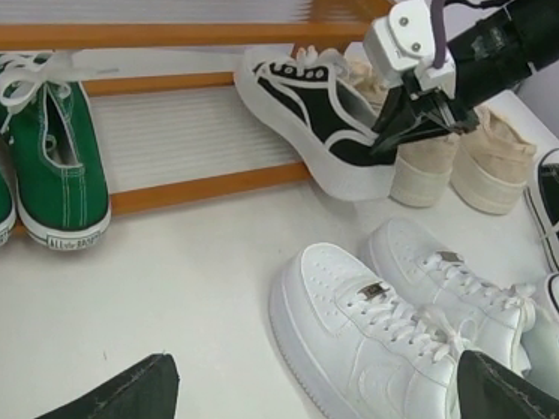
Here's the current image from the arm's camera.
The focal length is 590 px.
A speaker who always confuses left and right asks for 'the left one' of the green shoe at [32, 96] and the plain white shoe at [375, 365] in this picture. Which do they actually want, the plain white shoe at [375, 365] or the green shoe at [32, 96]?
the plain white shoe
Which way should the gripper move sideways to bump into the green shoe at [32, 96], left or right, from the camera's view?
left
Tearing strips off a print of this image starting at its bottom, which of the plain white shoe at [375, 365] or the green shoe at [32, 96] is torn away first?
the plain white shoe
